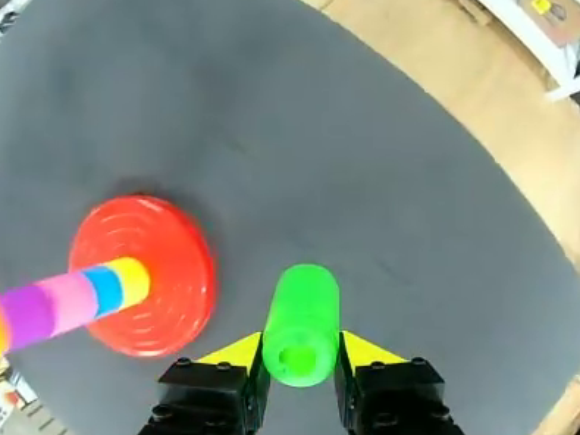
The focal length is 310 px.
Under 200 mm from the camera, the point at column 334, row 28? Write 1 for yes and 0 for no. -> 0
Under 200 mm from the camera, the point at column 147, row 319? Write 1 for yes and 0 for no. -> 0
Under 550 mm from the camera, the point at column 400, row 257? Write 1 for yes and 0 for no. -> 1
Under 500 mm from the camera, the point at column 403, row 34? Write 1 for yes and 0 for no. -> 0
Under 200 mm from the camera, the point at column 278, row 357? Write 1 for yes and 0 for no. -> 1
Under 100 mm from the camera, the point at column 370, row 238? Write 1 for yes and 0 for no. -> 0
Can you measure the point at column 278, row 357 to the point at column 403, row 34? Reply in plain English. -> 1328 mm or so.
Given 600 mm, is the point at column 494, row 312 nearer the camera than that? Write 1 for yes and 0 for no. -> 1
